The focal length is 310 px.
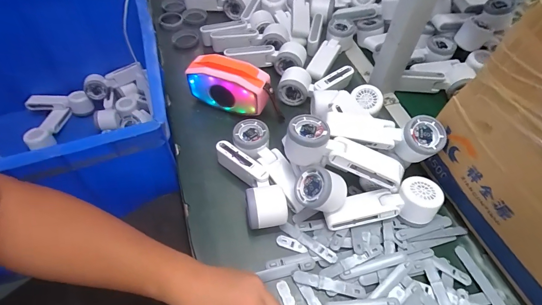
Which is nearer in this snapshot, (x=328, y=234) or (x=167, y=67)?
(x=328, y=234)

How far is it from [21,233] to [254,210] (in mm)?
264

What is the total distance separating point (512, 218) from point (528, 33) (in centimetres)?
20.8

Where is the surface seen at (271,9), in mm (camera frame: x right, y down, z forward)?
(2, -332, 710)

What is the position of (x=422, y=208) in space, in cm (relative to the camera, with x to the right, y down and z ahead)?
(22.0, 8.1, 44.3)

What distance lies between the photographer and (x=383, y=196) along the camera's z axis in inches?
17.74

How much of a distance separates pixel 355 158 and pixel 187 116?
321 mm

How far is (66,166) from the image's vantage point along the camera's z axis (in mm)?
430

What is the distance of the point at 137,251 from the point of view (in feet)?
1.127

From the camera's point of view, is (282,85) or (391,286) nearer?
(391,286)

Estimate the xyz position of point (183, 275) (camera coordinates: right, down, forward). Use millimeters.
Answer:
(-98, 137, 341)

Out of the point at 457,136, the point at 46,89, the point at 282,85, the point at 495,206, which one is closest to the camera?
the point at 495,206

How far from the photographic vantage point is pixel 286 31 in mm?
650

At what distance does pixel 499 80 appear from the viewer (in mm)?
350

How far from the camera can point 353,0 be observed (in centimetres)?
74.6

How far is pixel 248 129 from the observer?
50.0 cm

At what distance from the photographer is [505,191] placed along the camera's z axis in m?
0.365

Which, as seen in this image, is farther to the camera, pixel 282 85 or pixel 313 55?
pixel 313 55

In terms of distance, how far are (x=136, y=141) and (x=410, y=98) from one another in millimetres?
540

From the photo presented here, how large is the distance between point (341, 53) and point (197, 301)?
0.582m

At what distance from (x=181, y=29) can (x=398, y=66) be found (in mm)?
482

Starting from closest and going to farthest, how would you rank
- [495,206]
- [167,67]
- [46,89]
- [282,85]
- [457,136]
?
[495,206]
[457,136]
[282,85]
[167,67]
[46,89]

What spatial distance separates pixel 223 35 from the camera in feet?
2.132
